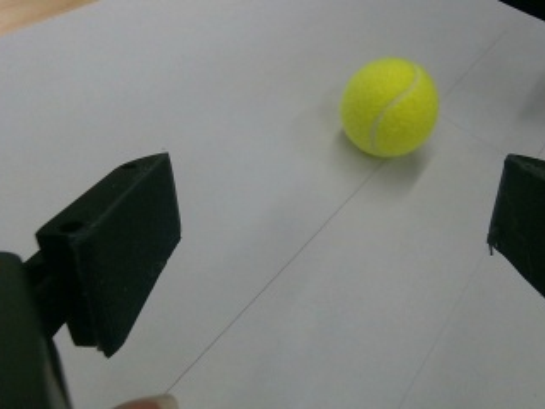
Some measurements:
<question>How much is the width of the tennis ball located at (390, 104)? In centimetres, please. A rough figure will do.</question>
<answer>6 cm</answer>
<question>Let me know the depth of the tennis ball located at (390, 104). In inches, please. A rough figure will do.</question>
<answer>9 in</answer>
